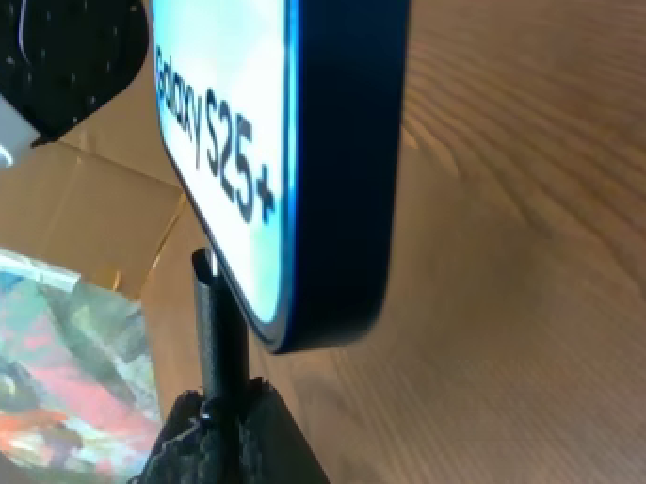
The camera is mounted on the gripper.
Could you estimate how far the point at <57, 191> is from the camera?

Approx. 89.1 cm

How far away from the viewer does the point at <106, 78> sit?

Approx. 21.7 cm

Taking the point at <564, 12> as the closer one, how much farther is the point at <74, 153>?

Approx. 43.7 cm

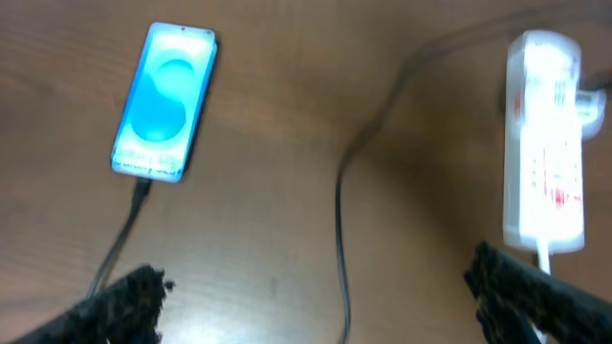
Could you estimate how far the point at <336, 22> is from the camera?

Approx. 34.3 cm

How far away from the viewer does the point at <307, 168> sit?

Approx. 31.1 cm

